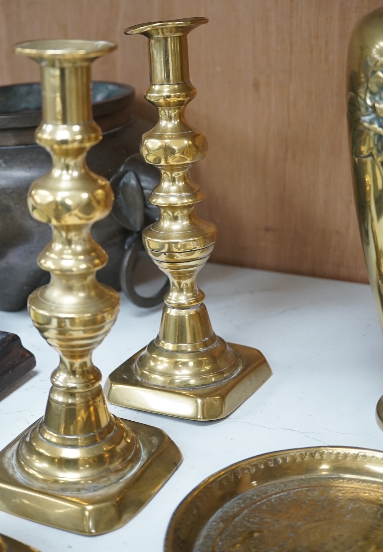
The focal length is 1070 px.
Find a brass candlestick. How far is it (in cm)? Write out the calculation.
Location: (180, 255)
Edge pixels: (166, 23), (191, 417)
Size in pixels = sqrt((191 - 166)^2 + (417 - 23)^2) = 395 px
Physical size: about 26.0 cm
Distance from the camera = focal length * physical size / size in pixels = 1070 * 26.0 / 395 = 70.4 cm
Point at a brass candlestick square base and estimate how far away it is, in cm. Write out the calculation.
Location: (190, 396)
Edge pixels: (108, 398), (270, 375)
Size in pixels = sqrt((270 - 108)^2 + (398 - 375)^2) = 164 px
Physical size: about 10.8 cm
Distance from the camera = focal length * physical size / size in pixels = 1070 * 10.8 / 164 = 70.5 cm
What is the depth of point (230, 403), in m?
0.701
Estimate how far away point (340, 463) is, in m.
0.644
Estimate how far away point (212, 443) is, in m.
0.673
